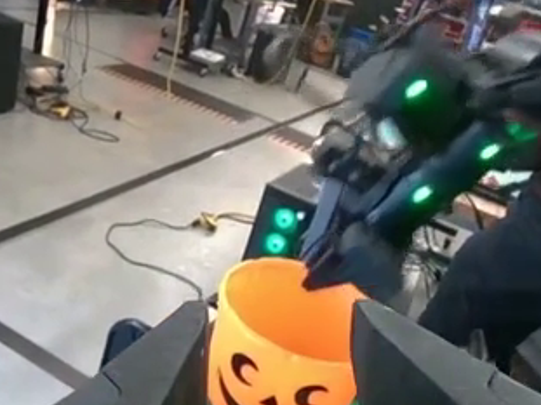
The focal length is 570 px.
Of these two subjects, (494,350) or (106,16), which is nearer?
(494,350)

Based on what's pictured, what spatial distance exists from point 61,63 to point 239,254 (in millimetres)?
2505

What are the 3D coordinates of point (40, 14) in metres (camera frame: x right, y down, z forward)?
(-1.704, -1.390, 4.131)

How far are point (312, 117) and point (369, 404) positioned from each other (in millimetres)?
5489

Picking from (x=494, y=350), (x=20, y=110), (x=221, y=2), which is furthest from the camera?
(x=221, y=2)

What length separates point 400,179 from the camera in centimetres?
46.1

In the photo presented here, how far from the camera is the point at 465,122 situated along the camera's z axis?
429mm

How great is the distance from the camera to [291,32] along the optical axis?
5738 millimetres

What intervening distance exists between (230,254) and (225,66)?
363.2 centimetres

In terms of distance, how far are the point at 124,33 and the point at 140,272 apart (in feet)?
14.167

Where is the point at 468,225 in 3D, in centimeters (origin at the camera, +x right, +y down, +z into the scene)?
(54.3, 6.4, 158.6)

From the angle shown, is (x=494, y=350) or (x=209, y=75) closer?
(x=494, y=350)

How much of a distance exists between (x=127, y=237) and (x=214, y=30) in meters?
3.799

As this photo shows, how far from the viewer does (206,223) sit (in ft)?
9.567

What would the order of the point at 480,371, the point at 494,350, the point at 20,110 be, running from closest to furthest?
1. the point at 480,371
2. the point at 494,350
3. the point at 20,110

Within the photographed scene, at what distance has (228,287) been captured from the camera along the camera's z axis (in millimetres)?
567

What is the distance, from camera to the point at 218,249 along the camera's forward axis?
2.716m

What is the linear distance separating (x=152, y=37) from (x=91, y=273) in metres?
4.533

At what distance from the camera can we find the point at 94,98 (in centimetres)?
421.1

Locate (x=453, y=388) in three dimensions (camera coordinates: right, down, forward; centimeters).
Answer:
(2.3, 2.3, 7.0)

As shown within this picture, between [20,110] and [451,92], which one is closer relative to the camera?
[451,92]

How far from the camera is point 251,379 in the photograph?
0.505 meters

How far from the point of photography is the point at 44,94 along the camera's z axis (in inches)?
154.04
